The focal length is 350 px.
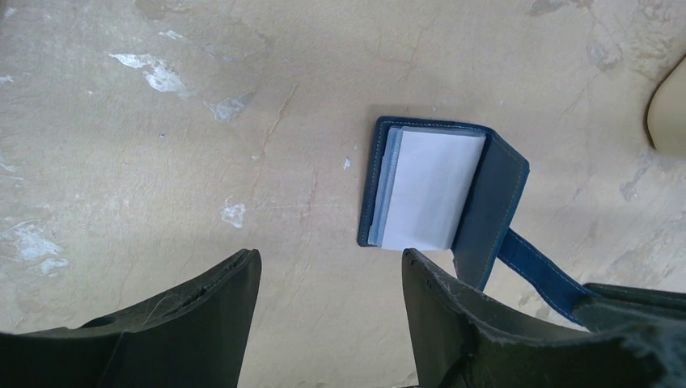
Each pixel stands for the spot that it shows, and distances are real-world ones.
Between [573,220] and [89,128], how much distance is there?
0.425 metres

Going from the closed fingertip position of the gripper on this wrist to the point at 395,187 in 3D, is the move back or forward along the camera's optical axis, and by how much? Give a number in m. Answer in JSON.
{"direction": "forward", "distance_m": 0.098}

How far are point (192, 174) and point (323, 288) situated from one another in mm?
133

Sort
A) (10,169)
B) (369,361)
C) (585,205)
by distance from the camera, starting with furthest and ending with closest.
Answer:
(585,205) → (369,361) → (10,169)

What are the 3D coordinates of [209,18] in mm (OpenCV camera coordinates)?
(-76, -98, 189)

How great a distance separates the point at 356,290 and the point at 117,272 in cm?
17.3

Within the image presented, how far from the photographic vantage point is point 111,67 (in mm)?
181

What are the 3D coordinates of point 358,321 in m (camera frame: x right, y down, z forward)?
(0.009, 0.109, 0.305)

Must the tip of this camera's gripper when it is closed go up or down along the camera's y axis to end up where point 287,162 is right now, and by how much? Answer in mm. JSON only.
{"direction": "up", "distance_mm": 48}

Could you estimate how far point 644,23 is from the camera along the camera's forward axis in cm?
30.5

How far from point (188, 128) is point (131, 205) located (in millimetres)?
59

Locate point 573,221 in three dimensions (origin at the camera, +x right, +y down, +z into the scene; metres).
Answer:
(0.240, 0.026, 0.367)

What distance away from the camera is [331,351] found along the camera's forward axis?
1.005 feet

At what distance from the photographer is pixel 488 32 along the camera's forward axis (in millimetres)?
253

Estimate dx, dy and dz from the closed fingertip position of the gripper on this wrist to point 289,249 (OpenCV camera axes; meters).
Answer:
(-0.036, 0.013, 0.108)

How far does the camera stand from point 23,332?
21.7cm

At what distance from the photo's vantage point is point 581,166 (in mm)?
341

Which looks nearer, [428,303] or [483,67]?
[428,303]

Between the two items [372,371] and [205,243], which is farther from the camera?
[372,371]

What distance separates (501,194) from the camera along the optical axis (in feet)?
0.698

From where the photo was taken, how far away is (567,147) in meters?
0.325

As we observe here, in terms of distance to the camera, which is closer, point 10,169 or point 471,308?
point 471,308

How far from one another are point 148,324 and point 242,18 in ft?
0.589

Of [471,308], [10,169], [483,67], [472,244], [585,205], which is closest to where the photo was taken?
[471,308]

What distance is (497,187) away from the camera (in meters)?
0.219

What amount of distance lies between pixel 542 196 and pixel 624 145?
0.112 m

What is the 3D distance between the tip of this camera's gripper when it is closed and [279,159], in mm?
103
